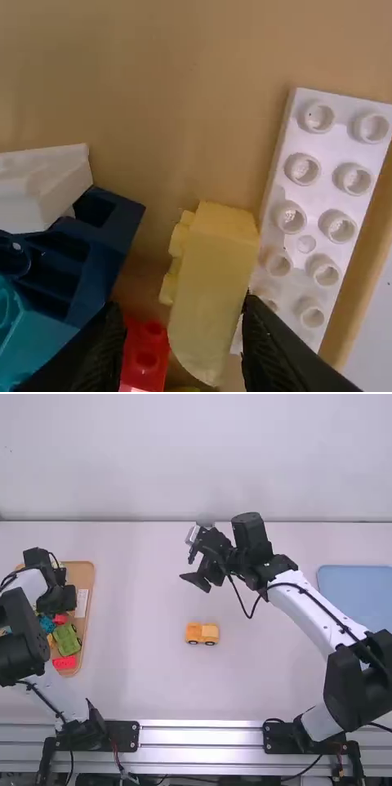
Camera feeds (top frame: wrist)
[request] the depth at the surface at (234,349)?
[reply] The surface at (234,349) has a depth from the camera of 12.2 cm.
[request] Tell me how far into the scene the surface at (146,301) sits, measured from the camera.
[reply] Looking through the camera, the surface at (146,301) is about 12.7 cm away.
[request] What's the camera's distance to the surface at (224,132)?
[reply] Seen from the camera, the surface at (224,132) lies at a depth of 11.0 cm.
